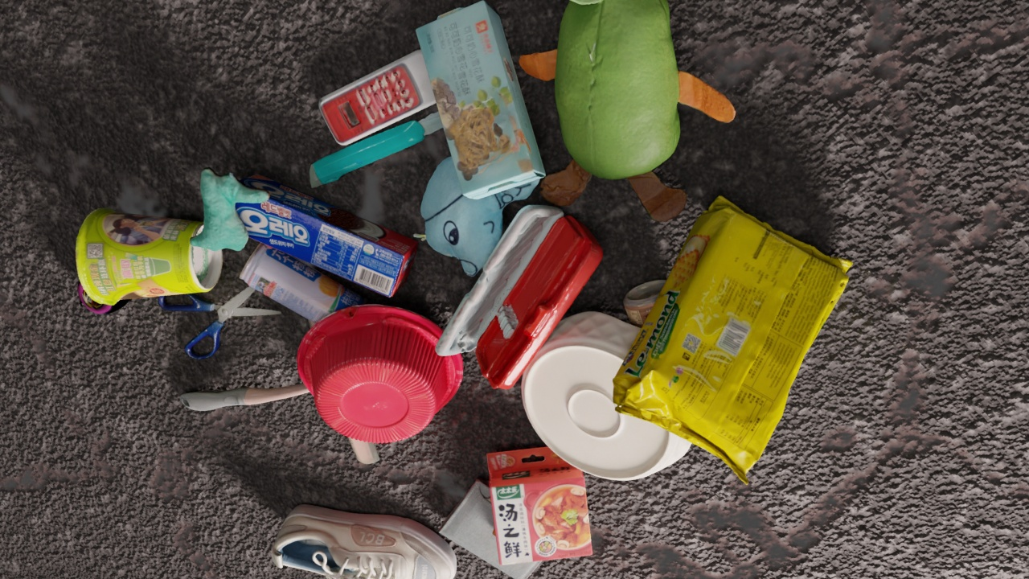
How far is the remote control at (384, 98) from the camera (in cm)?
76.9
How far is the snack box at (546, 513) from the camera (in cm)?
88.1
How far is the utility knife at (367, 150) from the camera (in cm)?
79.3
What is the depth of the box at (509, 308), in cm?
78.0
